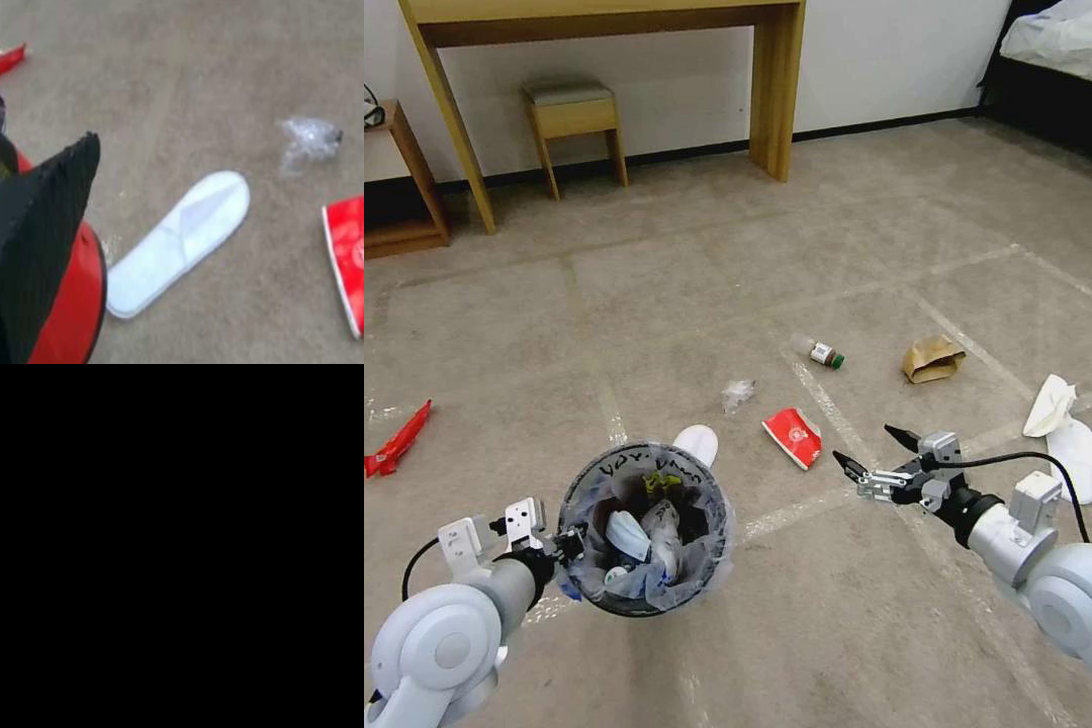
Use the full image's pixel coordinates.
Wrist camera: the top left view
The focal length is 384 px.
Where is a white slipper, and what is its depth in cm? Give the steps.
Pixel: (182, 242)
Endpoints: (157, 224), (196, 264)
Span in pixels = sqrt((196 - 157)**2 + (264 - 224)**2) = 56 px
Actual span ~ 9.0 cm
Distance = focal length * actual span / span in pixels = 384 * 9.0 / 56 = 61.7 cm
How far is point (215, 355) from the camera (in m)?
0.512
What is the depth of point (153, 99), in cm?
87.2
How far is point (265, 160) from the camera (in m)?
0.719
